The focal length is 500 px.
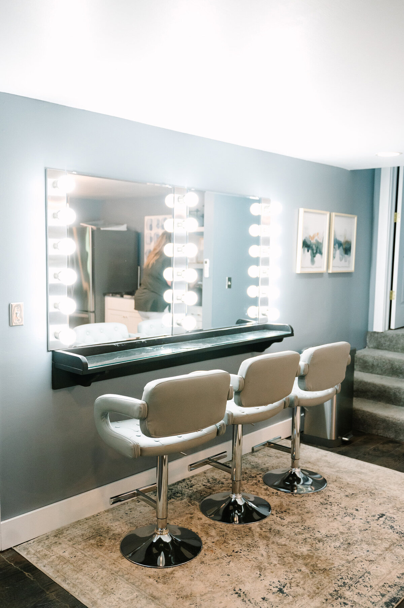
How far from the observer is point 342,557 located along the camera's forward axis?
2.39 metres

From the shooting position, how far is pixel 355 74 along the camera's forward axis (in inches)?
80.1

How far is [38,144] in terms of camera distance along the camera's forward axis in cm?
238

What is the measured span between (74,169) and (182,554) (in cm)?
197

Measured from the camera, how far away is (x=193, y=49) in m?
1.79

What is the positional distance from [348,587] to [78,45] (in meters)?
2.45

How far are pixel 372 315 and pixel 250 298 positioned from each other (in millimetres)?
1874

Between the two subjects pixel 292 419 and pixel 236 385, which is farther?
pixel 292 419

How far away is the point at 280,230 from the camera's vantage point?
148 inches

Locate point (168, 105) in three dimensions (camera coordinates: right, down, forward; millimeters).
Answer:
(-167, -987, 2479)

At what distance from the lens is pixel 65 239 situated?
2504 millimetres

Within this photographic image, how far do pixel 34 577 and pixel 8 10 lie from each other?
2220 mm

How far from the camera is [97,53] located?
182 centimetres

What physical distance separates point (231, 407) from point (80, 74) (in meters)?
1.79

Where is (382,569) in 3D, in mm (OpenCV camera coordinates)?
(839, 1232, 2311)

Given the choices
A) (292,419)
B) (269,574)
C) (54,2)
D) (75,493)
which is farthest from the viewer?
(292,419)

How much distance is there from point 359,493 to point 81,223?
230 cm

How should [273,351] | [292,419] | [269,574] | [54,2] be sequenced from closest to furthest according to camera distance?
1. [54,2]
2. [269,574]
3. [292,419]
4. [273,351]

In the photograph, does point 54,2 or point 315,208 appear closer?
point 54,2

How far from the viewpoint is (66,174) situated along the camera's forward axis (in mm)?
2473

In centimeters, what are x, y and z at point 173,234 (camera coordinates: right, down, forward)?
(-17, -42, 302)

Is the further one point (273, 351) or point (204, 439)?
point (273, 351)

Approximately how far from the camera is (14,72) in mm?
2002
